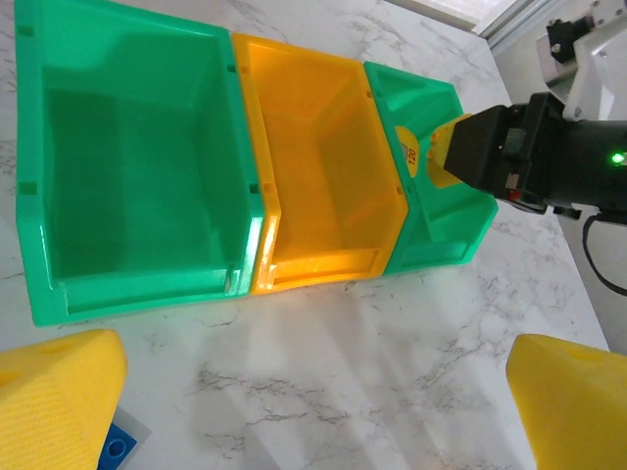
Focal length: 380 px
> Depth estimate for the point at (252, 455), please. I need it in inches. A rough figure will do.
Somewhere near 10 inches.
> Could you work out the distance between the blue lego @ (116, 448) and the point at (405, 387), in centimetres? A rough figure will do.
Around 23 centimetres, point to point.
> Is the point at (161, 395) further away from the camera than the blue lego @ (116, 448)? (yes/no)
Yes
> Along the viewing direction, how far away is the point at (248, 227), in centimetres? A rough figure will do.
Its depth is about 23 centimetres.
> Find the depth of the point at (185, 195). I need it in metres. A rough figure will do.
It's 0.29 metres away.
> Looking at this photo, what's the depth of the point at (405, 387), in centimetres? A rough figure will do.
Around 34 centimetres.
